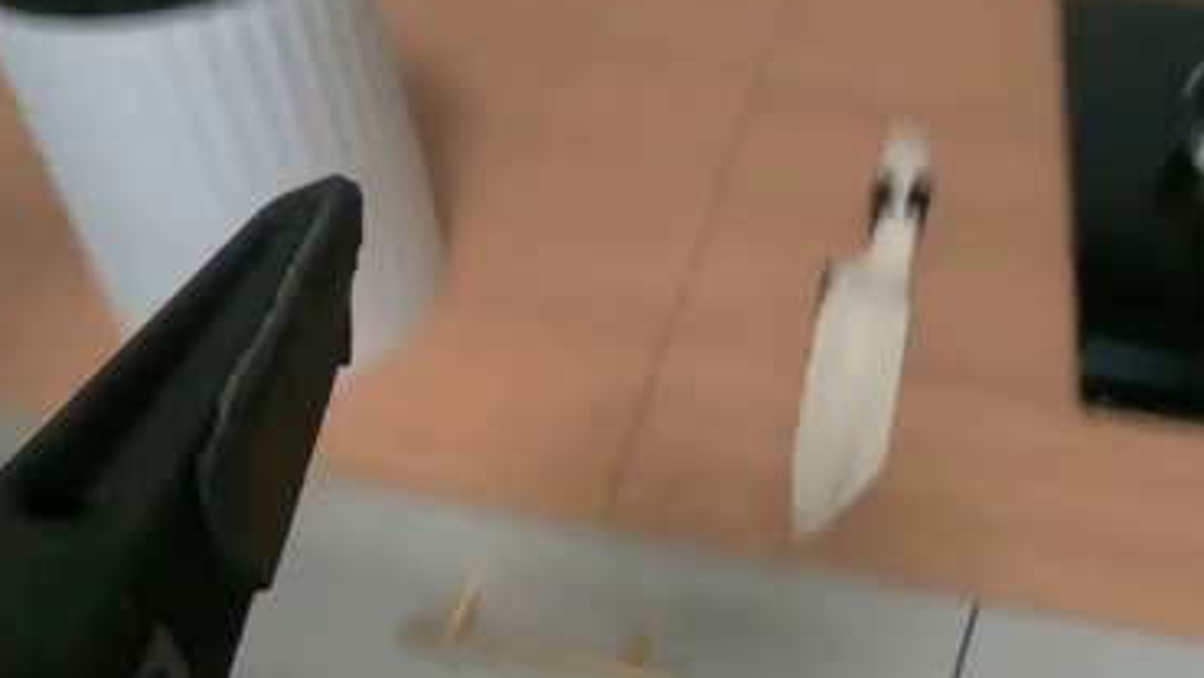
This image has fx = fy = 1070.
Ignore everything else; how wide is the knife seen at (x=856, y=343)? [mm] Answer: Approx. 41mm
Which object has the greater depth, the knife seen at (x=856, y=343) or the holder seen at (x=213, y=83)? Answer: The knife
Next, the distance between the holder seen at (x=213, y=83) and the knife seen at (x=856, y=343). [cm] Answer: Approx. 29.4cm
